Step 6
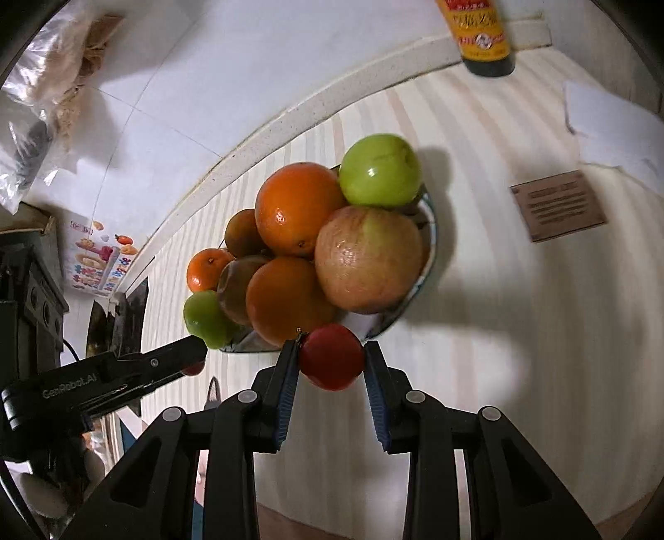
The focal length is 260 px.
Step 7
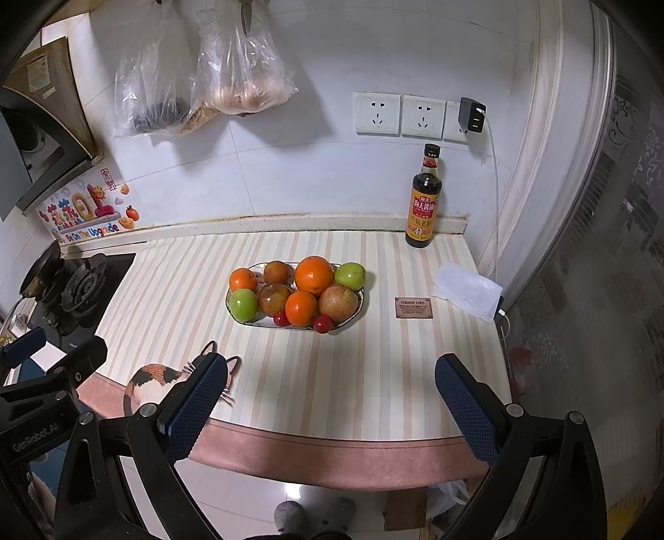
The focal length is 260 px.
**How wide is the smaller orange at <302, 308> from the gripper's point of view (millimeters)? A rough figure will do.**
56 mm

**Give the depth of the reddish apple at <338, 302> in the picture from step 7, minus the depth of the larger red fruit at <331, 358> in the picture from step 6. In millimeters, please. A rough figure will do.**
317 mm

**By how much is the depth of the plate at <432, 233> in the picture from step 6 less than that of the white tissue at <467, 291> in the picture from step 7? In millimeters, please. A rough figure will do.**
317 mm

